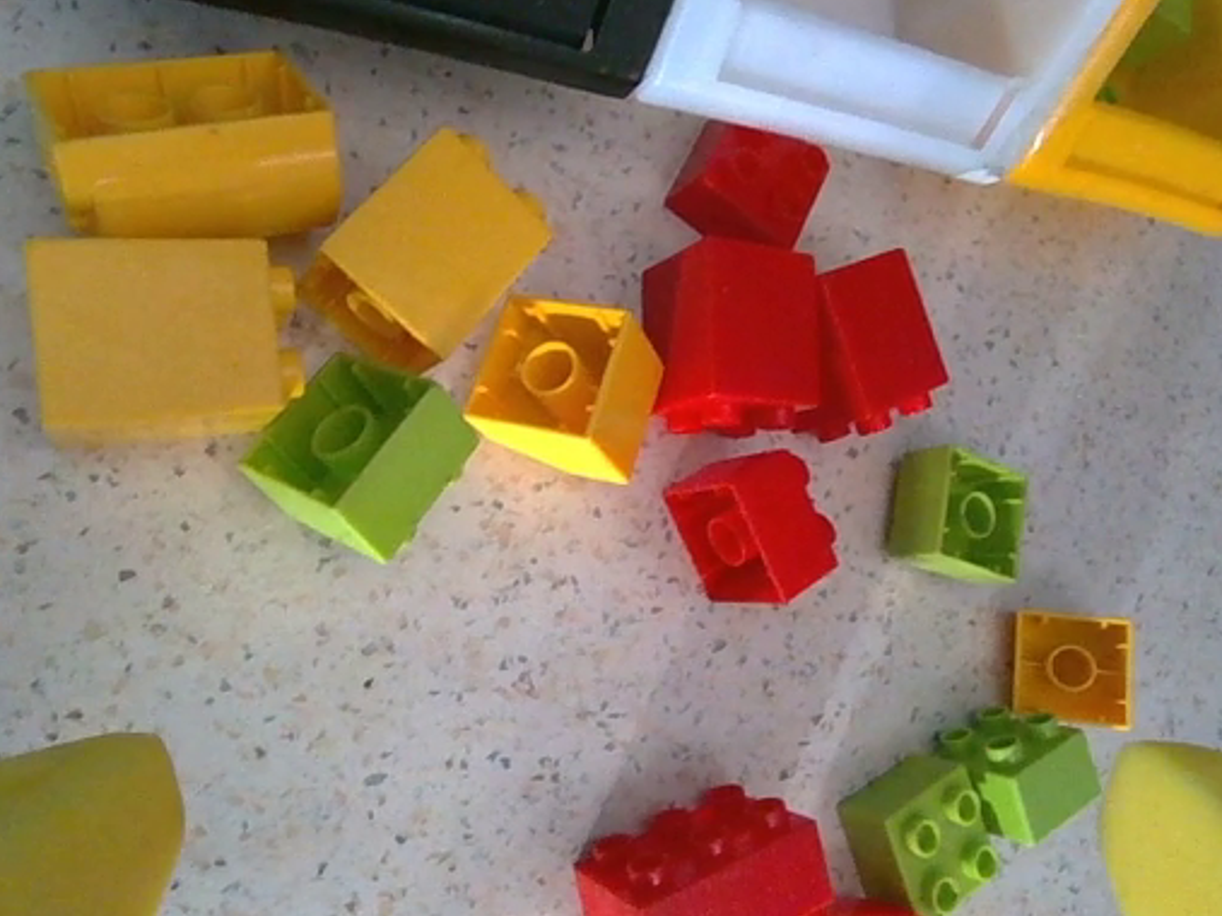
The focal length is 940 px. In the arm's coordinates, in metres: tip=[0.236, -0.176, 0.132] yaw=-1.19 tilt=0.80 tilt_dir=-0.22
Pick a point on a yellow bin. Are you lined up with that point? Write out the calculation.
Yellow bin: at (1184, 155)
Going straight down, the gripper lands at: (349, 684)
Gap right in the picture ≈ 0.241 m
Gap up in the picture ≈ 0.158 m
Picture right, in the arm's axes = (cos(yaw), sin(yaw)) = (cos(-1.19), sin(-1.19)) = (0.372, -0.928)
Picture up, in the arm's axes = (-sin(yaw), cos(yaw)) = (0.928, 0.372)
Move = gap right · picture right + gap up · picture up = 0.241 · (0.372, -0.928) + 0.158 · (0.928, 0.372) = (0.236, -0.165) m
Goal = tip + move = (0.236, -0.176) + (0.236, -0.165) = (0.472, -0.341) m
Distance to move = √(0.236² + (-0.165)²) = 0.288 m
Lined up (within 0.02 m)? 0.288 ≥ 0.02, so no
